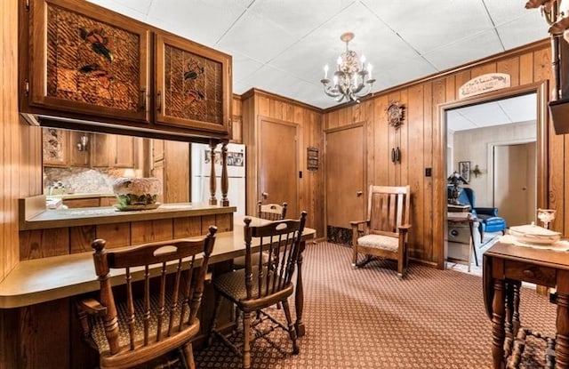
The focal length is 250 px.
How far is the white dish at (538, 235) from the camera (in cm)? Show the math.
Edge pixels: (508, 231), (560, 237)
Real size ≈ 32.1 cm
Apparent size = √((560 − 508)² + (237 − 231)²) = 52 px
Depth = focal length × real size / apparent size = 250 × 32.1 / 52 = 154.3 cm
